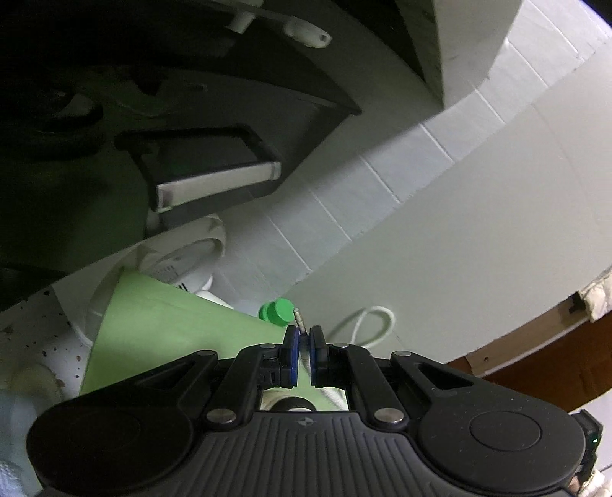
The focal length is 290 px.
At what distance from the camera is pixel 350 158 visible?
406 millimetres

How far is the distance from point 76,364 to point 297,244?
0.521 meters

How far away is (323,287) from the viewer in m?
0.520

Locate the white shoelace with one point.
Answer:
[302, 324]

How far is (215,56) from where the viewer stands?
0.136m

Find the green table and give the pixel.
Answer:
[160,324]

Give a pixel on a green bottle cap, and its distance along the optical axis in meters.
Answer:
[276, 311], 0.498 meters

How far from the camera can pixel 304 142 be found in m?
0.341

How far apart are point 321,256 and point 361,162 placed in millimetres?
177

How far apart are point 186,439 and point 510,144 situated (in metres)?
0.436

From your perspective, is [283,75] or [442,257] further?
[442,257]

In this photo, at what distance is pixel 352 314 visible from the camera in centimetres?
51.2

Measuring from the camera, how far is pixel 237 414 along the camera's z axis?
0.060 meters

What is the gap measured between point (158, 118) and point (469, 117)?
1.213 feet

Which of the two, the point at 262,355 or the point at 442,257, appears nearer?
the point at 262,355

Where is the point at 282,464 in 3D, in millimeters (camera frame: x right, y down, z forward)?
(-5, 40, 47)

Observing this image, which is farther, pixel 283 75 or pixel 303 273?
pixel 303 273

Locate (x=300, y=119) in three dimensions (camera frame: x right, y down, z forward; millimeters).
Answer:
(-7, -153, 268)

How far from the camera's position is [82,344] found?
440 millimetres

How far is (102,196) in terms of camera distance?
0.149m
